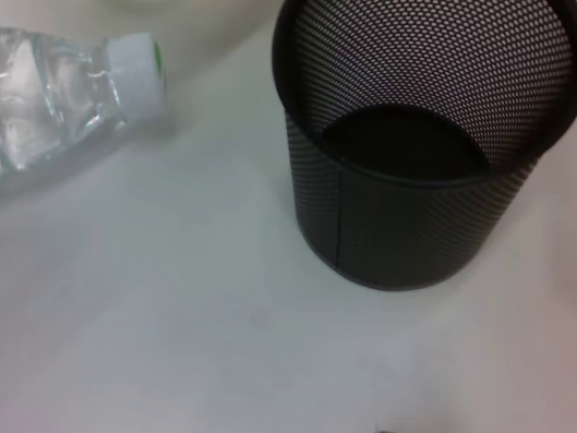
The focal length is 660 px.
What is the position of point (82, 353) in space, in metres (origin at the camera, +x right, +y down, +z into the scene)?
(-0.078, 0.052, 0.252)

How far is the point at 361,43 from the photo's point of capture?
0.748 ft

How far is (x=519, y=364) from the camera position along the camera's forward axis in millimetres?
241

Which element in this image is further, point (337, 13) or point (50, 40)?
point (50, 40)

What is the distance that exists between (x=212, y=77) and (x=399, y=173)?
0.10 m

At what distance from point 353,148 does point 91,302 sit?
12.2 cm

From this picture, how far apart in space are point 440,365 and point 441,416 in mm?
17

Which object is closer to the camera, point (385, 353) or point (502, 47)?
point (502, 47)

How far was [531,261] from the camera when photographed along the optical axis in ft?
0.84

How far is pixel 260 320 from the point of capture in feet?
0.83

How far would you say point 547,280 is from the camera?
0.827ft

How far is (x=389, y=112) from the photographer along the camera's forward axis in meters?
0.28

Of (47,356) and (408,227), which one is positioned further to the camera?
(47,356)

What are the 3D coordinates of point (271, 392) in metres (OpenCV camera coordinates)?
(-0.006, 0.064, 0.243)

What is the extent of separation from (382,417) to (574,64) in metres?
0.13

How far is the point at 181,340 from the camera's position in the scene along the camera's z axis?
252 mm

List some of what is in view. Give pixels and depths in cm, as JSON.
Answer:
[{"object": "toppled bottle", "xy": [24, 105], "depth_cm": 24.9}]

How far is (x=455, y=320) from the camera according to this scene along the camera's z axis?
249mm
